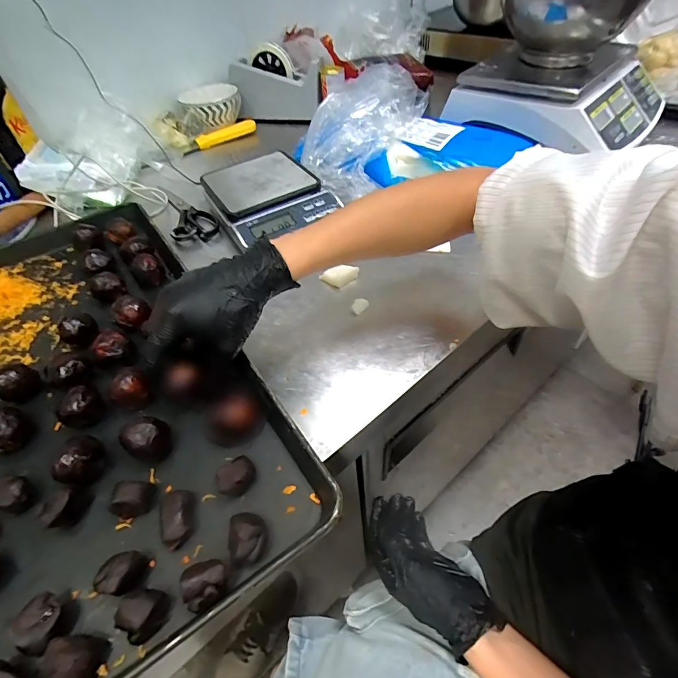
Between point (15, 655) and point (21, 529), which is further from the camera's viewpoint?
point (21, 529)

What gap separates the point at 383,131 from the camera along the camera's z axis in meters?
0.593

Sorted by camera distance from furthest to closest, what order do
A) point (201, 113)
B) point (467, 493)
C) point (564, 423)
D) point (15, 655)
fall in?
point (564, 423), point (467, 493), point (201, 113), point (15, 655)

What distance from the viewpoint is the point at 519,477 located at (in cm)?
107.0

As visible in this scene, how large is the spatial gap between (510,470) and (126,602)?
1038mm

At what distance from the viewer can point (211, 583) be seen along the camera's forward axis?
0.271m

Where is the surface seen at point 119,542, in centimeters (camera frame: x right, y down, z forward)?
(-17.7, 16.4, 31.8)

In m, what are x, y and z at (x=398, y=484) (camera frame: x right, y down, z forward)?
(0.157, 0.382, 1.035)

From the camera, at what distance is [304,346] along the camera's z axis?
17.14 inches

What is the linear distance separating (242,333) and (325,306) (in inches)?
5.73

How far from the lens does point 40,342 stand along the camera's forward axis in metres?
0.466

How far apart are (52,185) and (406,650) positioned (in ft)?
2.673

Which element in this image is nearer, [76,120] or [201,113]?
[76,120]

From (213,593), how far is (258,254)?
258 millimetres

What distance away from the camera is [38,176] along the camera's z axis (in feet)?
2.109

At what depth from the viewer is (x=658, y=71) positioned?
73.7 cm

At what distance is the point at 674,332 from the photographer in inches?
9.45

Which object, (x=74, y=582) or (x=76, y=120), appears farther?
(x=76, y=120)

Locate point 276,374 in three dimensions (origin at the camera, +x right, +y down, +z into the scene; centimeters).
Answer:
(-6.5, 3.7, 40.9)

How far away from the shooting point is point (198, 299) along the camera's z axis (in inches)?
13.36

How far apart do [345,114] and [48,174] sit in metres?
0.492

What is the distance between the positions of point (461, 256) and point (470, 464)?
754 millimetres

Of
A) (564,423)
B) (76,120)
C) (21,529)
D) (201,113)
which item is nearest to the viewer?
(21,529)
